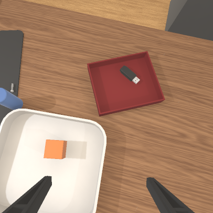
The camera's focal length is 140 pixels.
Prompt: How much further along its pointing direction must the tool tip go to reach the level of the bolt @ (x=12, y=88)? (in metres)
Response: 0.222 m.

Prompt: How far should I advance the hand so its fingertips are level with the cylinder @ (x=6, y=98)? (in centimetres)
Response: 15.9 cm.

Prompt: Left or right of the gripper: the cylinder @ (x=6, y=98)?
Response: Left.

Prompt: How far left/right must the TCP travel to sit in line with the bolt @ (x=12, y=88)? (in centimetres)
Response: 19.4 cm to the left.

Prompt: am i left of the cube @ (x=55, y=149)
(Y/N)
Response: N.

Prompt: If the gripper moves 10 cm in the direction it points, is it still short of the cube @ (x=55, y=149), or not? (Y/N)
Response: Y.

